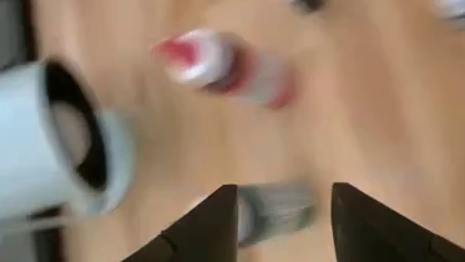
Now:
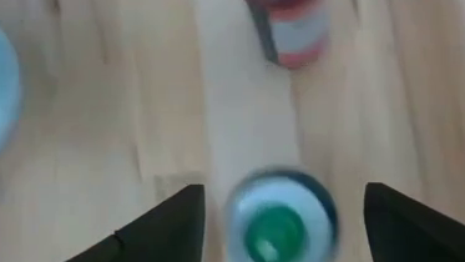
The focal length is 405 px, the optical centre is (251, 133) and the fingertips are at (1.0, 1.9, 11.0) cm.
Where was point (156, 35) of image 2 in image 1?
[201, 109]
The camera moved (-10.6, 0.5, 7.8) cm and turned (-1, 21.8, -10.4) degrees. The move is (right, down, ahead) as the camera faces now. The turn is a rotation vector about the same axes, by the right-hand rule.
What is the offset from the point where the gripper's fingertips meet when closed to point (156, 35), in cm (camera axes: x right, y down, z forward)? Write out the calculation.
Match in image 1: (201, 109)
Lens distortion: small
Without the rotation = (201, 109) rotated by (1, -21.8, 10.4) degrees = (36, 73)
Parallax in x = 36 - 156 = -120 px
Pixels from centre = 36 - 251 = -215 px
Depth = (focal length * move right - pixels from centre * move ahead) / parallax = (405 * (-10.6) - (-215) * 7.8) / (-120) = (-4293 - (-1677)) / (-120) = -2616 / (-120) = 21.8 cm
Right of the camera = (x - centre x) * depth / focal length = (156 - 251) * 21.8 / 405 = -5.1 cm
Down from the camera = (y - centre y) * depth / focal length = (35 - 133) * 21.8 / 405 = -5.3 cm
From the fingertips = (right, down, depth) - fingertips = (-5.1, -5.3, 21.8) - (1.0, 1.9, 11.0) = (-6.1, -7.2, 10.8) cm
If I closed now, would that point be between the fingertips? no
